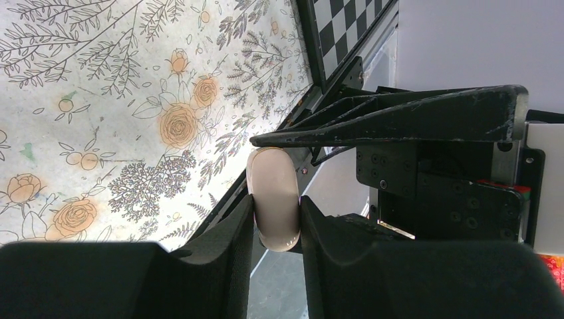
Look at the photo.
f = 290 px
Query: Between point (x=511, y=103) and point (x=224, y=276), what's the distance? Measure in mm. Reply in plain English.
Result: Point (x=511, y=103) and point (x=224, y=276) are 118 mm apart.
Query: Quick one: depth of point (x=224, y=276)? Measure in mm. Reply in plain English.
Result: Measured from the camera, point (x=224, y=276) is 62 mm away.
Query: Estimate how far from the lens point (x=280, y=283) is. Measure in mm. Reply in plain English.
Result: The estimated depth of point (x=280, y=283) from the camera is 534 mm.
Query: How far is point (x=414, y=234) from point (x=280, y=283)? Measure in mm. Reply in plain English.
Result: Measured in 3D, the distance from point (x=414, y=234) to point (x=280, y=283) is 418 mm.
